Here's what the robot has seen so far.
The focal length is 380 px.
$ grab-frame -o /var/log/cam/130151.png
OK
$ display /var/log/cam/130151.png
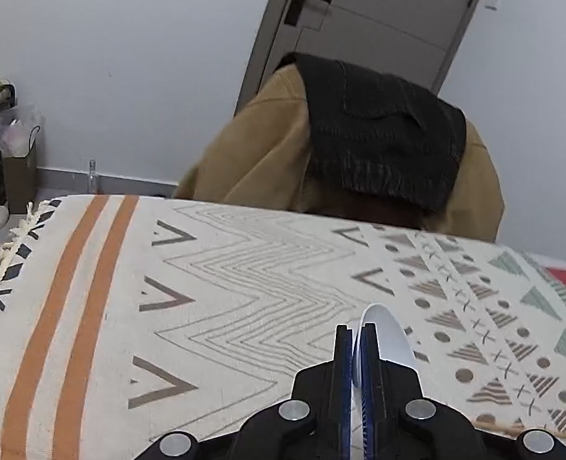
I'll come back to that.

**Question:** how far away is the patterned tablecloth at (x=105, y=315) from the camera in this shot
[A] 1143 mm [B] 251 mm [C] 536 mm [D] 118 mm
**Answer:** B

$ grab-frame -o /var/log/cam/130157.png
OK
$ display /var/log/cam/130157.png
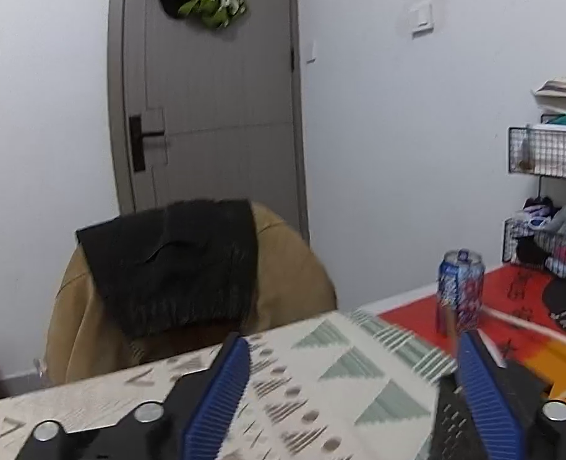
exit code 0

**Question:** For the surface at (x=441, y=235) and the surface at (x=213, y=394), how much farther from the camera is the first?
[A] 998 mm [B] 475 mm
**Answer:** A

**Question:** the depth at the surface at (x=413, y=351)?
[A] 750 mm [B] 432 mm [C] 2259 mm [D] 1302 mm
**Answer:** B

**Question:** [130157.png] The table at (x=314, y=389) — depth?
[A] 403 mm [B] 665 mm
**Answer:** A

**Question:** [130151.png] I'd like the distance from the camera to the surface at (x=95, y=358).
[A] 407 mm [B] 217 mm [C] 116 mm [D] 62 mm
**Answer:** B

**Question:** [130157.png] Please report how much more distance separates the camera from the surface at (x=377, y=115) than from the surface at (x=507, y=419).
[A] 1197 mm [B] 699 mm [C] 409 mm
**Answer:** A

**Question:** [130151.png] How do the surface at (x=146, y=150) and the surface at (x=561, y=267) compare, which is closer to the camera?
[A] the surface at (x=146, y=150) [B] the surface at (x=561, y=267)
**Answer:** B

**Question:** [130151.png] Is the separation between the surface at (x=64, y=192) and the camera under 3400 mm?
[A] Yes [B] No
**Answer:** A

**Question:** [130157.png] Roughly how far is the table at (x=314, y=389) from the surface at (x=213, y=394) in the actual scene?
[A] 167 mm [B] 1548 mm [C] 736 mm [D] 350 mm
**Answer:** D

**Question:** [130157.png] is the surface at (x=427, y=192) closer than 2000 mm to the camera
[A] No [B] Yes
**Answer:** B

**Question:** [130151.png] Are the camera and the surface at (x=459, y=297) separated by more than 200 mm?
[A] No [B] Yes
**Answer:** B

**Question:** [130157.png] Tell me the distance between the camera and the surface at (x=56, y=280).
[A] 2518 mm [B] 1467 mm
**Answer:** B

